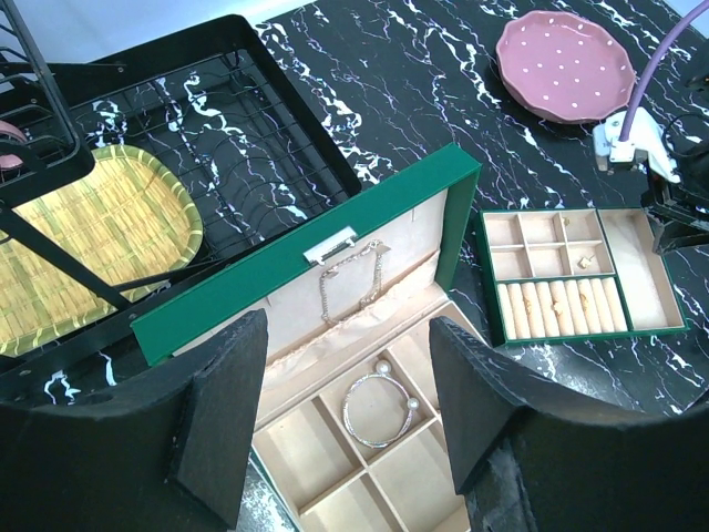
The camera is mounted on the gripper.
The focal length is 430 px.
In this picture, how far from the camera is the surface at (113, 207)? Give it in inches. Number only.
17.6
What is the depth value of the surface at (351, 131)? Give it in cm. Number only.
54.8
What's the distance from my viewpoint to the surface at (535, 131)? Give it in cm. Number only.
57.7
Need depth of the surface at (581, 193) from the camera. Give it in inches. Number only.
21.6
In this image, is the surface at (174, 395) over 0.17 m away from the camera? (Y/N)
N.
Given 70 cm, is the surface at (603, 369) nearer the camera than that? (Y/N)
Y.
